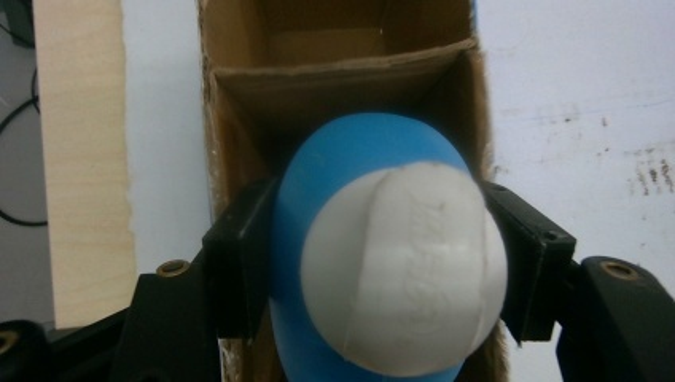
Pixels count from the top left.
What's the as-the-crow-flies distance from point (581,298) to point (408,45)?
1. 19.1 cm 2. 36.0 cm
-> 1. 19.1 cm
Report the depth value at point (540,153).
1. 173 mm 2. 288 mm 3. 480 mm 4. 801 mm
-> 2. 288 mm
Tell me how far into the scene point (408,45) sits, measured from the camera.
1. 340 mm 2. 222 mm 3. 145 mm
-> 2. 222 mm
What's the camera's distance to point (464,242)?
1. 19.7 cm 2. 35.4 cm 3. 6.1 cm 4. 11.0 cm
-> 3. 6.1 cm
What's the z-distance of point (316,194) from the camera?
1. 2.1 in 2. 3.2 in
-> 2. 3.2 in
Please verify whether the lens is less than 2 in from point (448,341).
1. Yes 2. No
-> 2. No
